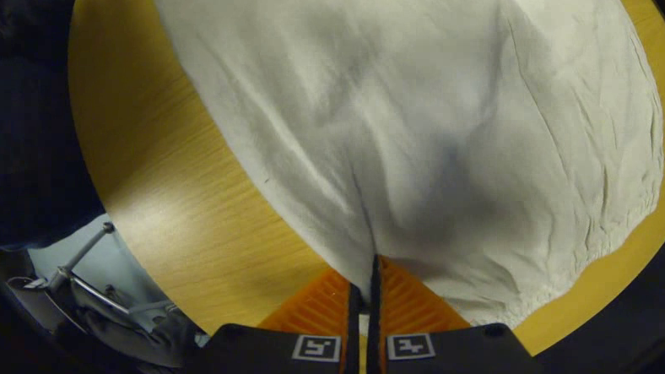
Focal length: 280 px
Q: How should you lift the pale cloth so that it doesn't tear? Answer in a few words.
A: Pinch gently and lift slowly.
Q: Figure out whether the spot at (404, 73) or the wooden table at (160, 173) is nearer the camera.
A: The spot at (404, 73).
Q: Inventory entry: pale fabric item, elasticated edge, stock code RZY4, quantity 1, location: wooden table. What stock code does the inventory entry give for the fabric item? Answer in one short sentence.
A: The stock code is RZY4.
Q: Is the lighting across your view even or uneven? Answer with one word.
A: Uneven
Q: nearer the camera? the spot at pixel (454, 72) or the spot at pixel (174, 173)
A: The spot at pixel (454, 72).
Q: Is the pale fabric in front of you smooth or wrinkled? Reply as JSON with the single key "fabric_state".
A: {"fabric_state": "wrinkled"}
